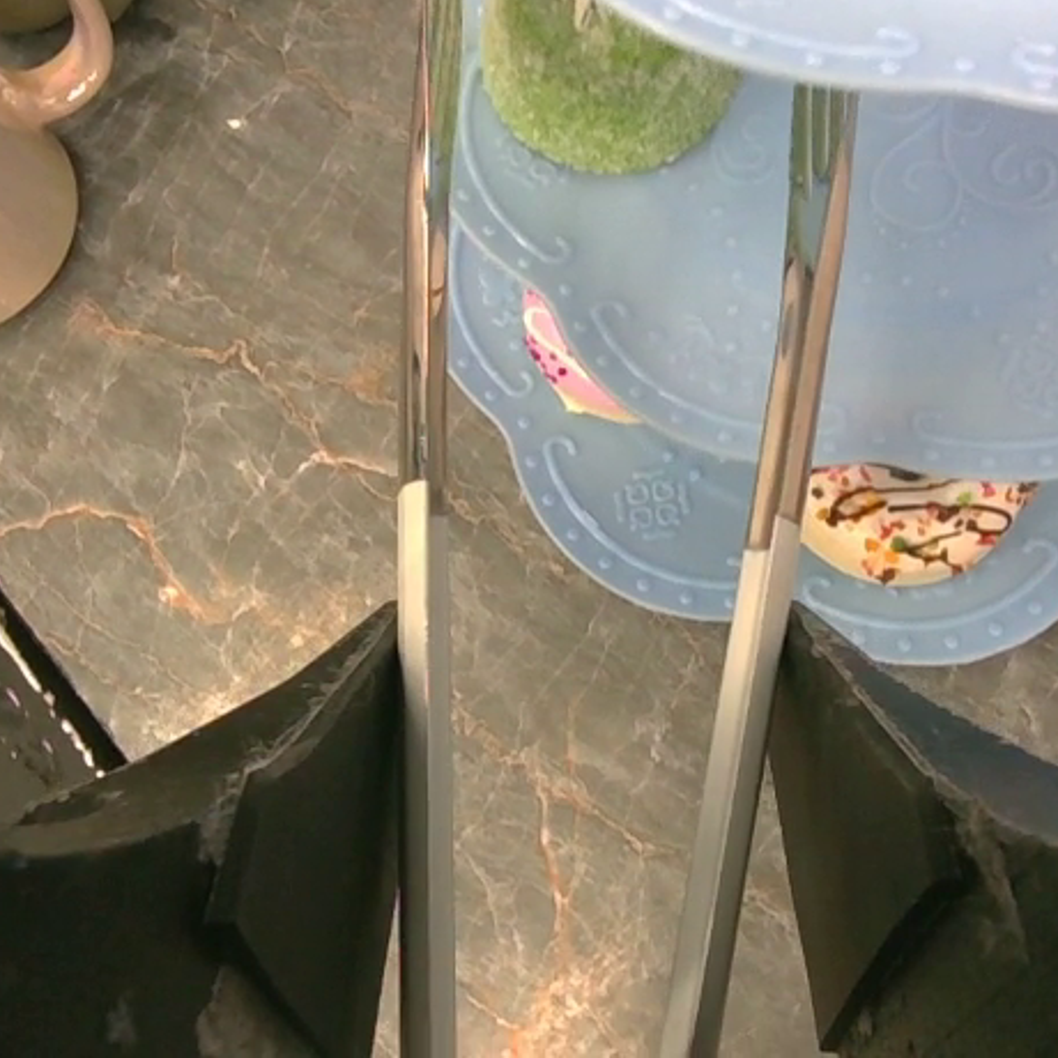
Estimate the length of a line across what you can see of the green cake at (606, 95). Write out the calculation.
Real span ≈ 4.9 cm
Endpoints: (481, 28), (696, 143)
Span in pixels = √((696 - 481)² + (143 - 28)²) = 244 px
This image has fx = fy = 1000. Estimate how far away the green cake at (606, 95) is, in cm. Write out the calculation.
Depth = focal length · real span / span in pixels = 1000 · 4.9 / 244 = 20.1 cm
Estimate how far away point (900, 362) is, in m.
0.188
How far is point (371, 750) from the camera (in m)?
0.109
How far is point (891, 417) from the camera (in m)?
0.185
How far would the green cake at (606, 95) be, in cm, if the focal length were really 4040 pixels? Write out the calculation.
Depth = focal length · real span / span in pixels = 4040 · 4.9 / 244 = 81.1 cm
